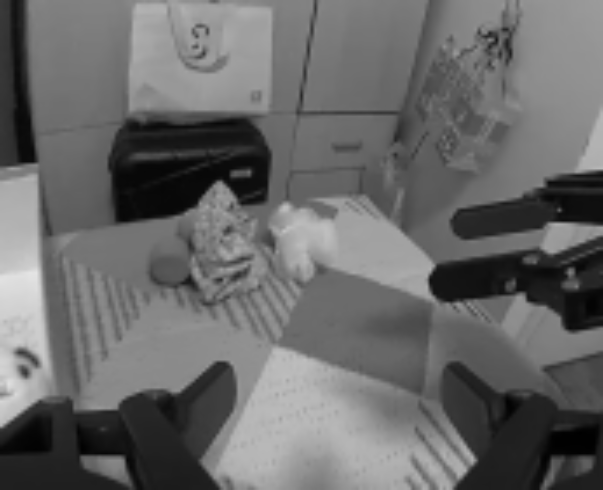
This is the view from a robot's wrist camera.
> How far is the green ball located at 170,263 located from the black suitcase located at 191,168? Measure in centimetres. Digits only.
58.6
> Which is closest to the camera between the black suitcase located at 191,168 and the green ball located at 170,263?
green ball
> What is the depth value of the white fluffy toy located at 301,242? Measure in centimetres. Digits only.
41.1
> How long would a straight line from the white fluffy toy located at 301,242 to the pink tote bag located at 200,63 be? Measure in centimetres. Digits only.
65.7
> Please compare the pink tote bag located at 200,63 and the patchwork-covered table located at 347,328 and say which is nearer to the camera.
patchwork-covered table
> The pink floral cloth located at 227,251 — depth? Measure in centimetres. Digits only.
36.9
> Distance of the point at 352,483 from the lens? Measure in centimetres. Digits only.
26.8
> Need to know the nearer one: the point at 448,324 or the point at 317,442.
point at 317,442
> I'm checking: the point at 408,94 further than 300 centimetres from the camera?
nope
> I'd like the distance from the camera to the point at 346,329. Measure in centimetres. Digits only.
38.5
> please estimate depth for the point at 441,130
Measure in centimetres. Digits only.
101.3
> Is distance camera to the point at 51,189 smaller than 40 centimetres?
nope
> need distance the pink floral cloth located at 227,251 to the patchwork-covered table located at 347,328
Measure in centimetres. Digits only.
12.0
